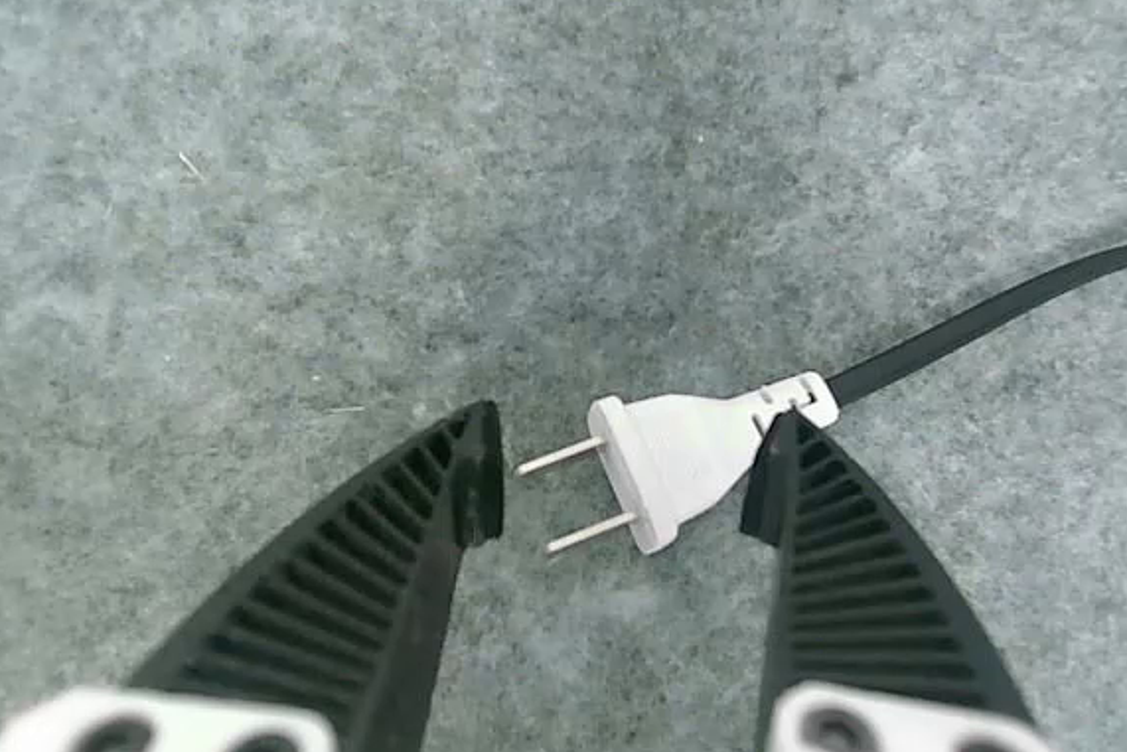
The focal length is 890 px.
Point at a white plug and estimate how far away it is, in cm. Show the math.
Pixel: (674, 452)
Edge pixels: (638, 401), (713, 503)
Size in pixels = √((713 − 638)² + (503 − 401)²) = 127 px
Physical size ≈ 2.0 cm
Depth = focal length × physical size ÷ size in pixels = 890 × 2.0 ÷ 127 = 14.0 cm
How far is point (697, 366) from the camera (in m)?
0.158
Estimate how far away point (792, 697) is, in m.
0.076
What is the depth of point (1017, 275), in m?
0.163
